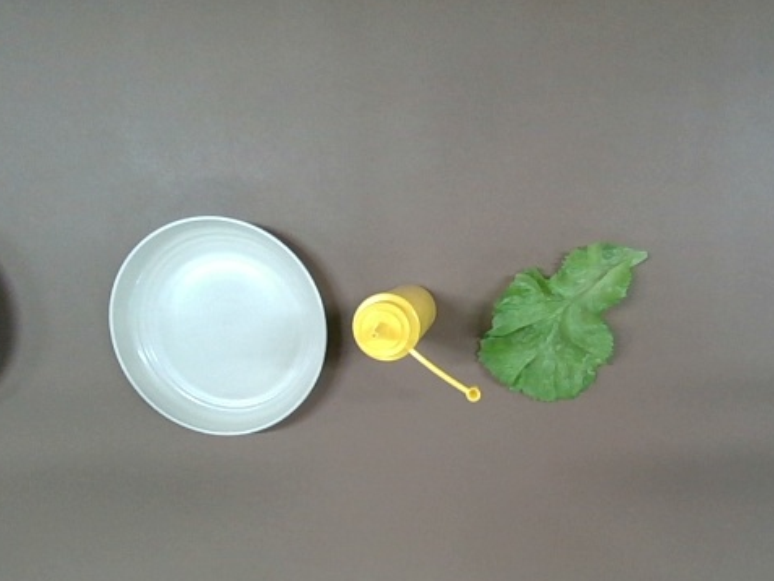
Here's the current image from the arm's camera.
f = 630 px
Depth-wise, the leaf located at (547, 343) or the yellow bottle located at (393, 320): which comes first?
yellow bottle

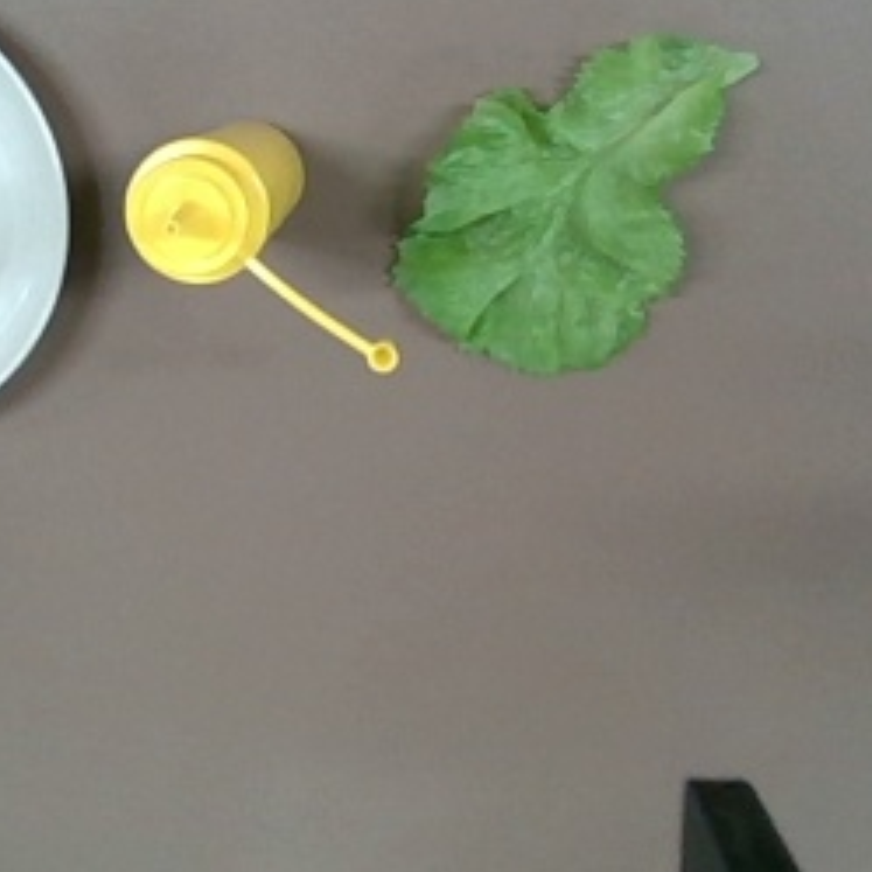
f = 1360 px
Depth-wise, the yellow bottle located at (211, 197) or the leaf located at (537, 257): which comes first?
yellow bottle

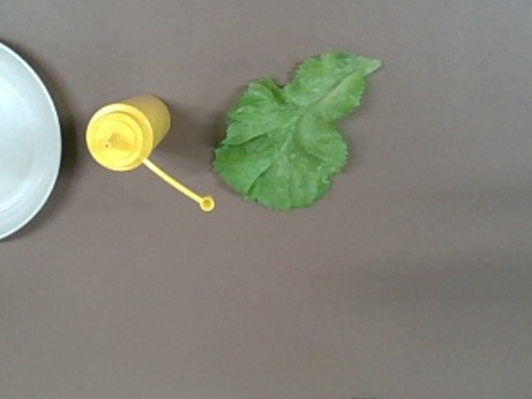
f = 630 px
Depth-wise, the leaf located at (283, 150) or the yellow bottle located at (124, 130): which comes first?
yellow bottle

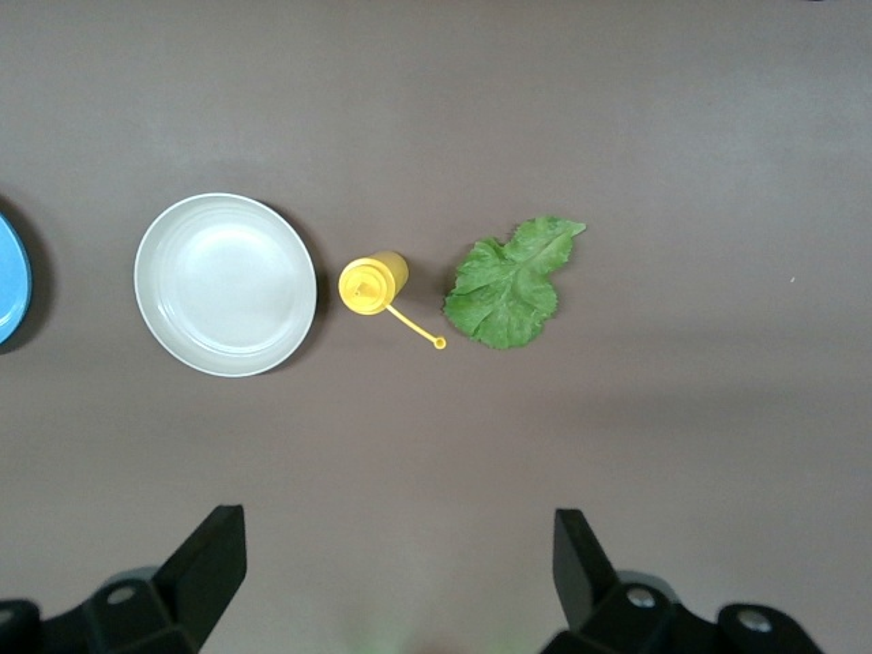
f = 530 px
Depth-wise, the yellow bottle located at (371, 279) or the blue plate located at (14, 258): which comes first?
yellow bottle

